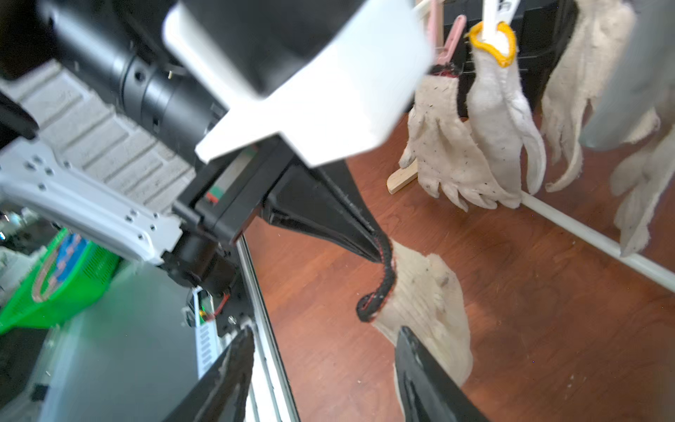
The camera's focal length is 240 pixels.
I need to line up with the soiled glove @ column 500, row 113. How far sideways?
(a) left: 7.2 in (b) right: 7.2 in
b
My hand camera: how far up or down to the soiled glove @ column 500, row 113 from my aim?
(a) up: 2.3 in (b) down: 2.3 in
a
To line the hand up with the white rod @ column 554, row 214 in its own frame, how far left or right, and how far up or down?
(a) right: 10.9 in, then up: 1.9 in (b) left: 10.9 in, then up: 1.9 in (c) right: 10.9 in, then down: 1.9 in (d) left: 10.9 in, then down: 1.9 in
c
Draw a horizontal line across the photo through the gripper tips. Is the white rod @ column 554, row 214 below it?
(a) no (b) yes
a
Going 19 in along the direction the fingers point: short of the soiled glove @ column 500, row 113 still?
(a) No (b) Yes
a
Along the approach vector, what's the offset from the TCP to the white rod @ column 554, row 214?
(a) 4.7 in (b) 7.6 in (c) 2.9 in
b
